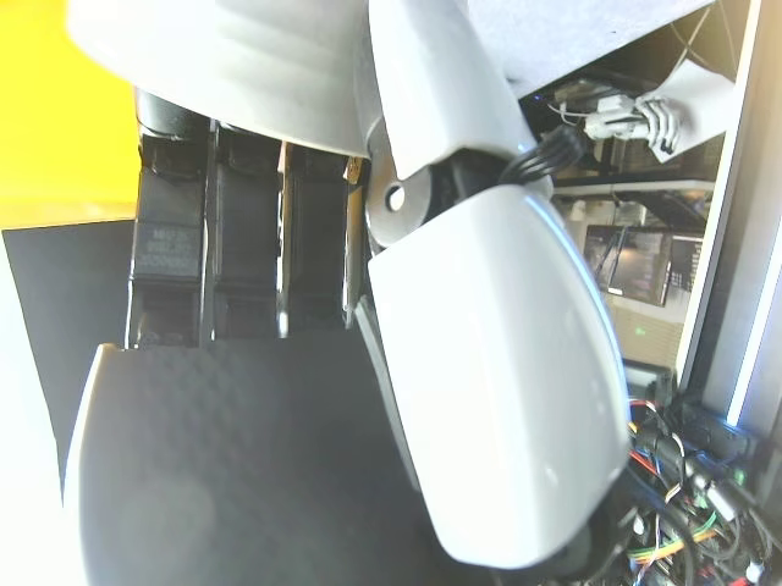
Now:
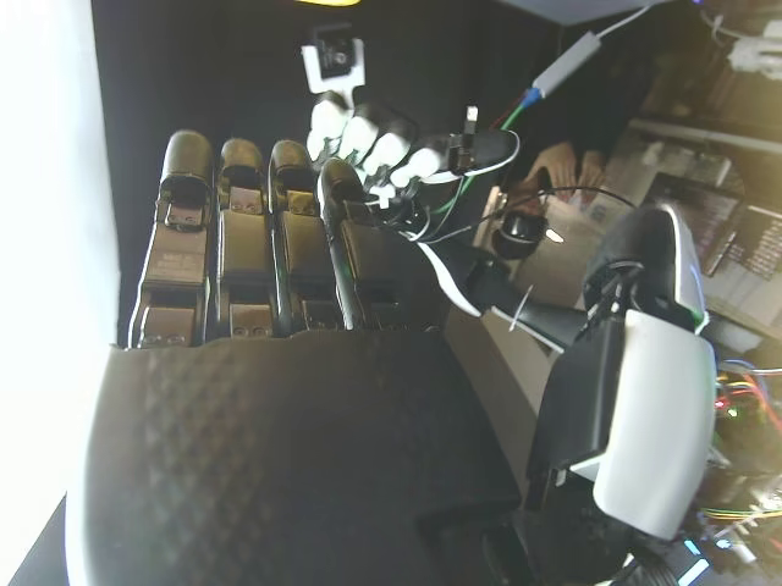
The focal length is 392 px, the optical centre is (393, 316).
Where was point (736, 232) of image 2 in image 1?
[670, 261]
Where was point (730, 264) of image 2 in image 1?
[677, 291]
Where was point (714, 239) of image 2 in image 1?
[654, 272]
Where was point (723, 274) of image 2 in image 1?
[675, 301]
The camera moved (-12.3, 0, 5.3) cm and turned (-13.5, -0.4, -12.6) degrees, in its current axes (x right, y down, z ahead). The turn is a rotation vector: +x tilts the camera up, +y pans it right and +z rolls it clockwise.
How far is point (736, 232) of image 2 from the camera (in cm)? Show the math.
Match in image 1: (670, 261)
Lens distortion: too large to triangulate
Estimated depth ≈ 154.1 cm
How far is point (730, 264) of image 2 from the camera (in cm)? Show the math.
Match in image 1: (677, 291)
Lens distortion: too large to triangulate
Estimated depth ≈ 156.0 cm
